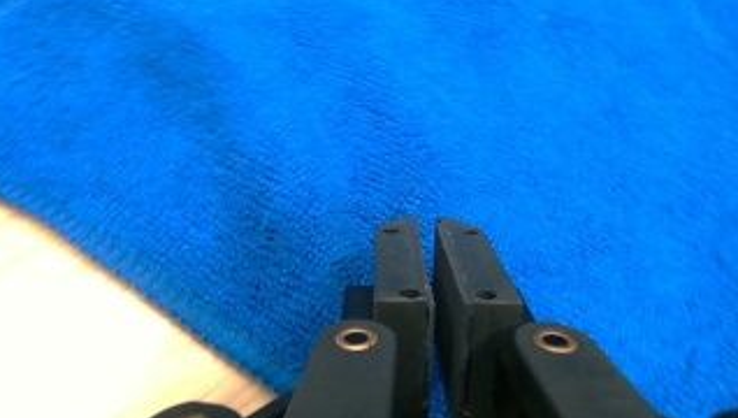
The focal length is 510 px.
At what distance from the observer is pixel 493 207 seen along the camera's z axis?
0.555 ft

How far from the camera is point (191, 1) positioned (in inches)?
7.33

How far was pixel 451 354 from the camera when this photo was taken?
8.7cm

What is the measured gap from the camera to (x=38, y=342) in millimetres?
120

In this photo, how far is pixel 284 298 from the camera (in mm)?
123

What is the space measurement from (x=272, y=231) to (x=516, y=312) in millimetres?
75

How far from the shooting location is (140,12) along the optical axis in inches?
7.07

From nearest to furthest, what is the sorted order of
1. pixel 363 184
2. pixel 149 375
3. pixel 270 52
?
pixel 149 375
pixel 363 184
pixel 270 52

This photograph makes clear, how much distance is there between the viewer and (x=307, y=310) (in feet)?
0.402

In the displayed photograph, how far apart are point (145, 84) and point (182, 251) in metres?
0.064

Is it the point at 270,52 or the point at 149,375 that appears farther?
the point at 270,52

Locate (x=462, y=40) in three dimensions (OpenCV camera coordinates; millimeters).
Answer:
(39, -69, 209)

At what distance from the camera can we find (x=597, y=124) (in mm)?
198

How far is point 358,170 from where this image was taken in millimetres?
163

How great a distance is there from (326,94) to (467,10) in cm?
8.4

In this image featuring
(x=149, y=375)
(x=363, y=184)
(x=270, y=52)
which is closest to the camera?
(x=149, y=375)

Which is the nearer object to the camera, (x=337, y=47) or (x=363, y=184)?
(x=363, y=184)

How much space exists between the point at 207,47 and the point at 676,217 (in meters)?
0.176

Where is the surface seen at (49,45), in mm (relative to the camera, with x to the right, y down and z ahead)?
(-105, -54, 168)

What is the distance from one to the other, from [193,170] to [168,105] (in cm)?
3.0

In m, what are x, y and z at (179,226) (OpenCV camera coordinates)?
(-0.052, 0.005, 0.140)

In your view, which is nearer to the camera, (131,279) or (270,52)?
(131,279)
